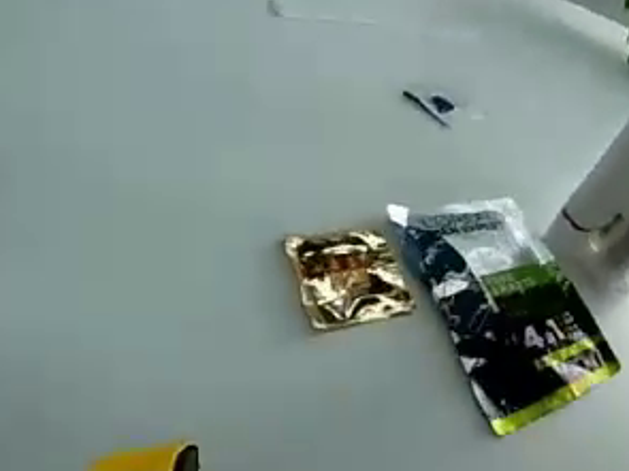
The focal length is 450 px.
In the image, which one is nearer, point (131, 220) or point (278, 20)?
point (131, 220)

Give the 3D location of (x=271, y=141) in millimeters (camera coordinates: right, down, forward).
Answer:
(-33, -67, 324)

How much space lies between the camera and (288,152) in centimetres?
31.9

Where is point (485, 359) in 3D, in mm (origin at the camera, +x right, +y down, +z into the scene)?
(92, 69, 230)

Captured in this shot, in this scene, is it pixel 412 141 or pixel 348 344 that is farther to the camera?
pixel 412 141

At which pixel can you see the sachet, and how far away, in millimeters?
[502, 310], 253 millimeters

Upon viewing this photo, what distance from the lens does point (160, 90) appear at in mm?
342

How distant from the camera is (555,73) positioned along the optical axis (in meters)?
0.585

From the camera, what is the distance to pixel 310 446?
188 millimetres

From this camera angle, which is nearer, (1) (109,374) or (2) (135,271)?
(1) (109,374)

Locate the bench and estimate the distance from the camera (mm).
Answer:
(101, 163), 278 mm

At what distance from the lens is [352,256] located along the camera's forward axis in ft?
0.870

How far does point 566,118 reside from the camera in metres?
0.480

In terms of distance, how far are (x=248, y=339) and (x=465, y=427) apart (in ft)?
0.386

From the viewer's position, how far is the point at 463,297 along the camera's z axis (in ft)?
0.839

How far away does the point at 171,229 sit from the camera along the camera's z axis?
25.5 cm

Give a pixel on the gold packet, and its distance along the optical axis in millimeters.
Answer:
(348, 278), 254 millimeters

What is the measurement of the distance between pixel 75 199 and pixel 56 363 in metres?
0.107

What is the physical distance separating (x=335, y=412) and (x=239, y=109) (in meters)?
0.238

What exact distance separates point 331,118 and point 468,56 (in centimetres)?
27.9
